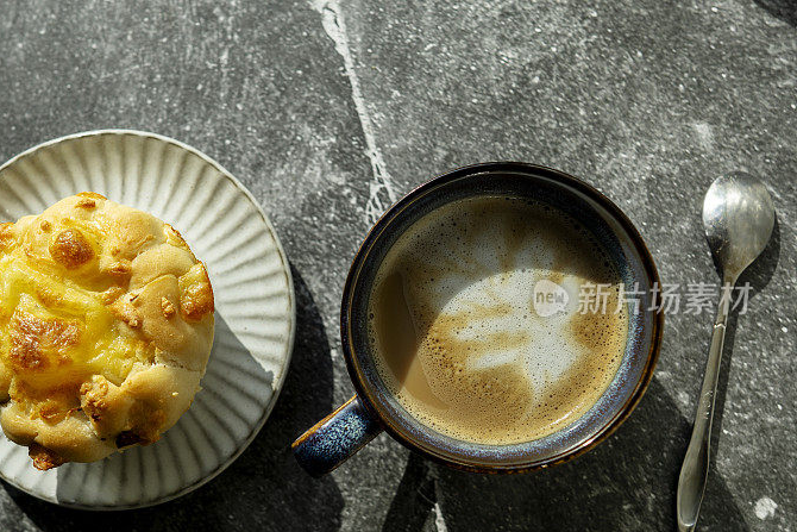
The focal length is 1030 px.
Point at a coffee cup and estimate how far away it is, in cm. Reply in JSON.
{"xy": [493, 323], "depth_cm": 34.7}
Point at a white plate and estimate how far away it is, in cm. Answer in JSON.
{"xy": [236, 312], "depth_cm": 38.0}
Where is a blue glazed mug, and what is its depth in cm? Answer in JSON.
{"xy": [431, 440], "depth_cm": 33.8}
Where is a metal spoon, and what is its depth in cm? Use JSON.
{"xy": [730, 251], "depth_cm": 39.5}
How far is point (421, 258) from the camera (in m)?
0.35
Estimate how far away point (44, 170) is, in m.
0.39
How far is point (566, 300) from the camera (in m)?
0.35
